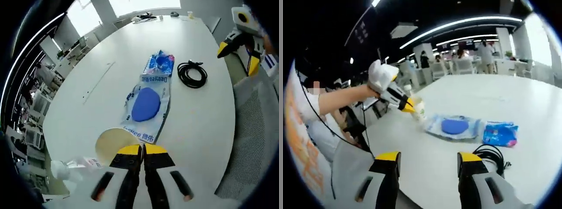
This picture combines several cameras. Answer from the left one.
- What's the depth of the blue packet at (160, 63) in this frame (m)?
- That's 0.331 m.
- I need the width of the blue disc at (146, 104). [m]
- That'd be about 0.074 m.
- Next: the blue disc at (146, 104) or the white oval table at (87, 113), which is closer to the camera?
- It's the blue disc.
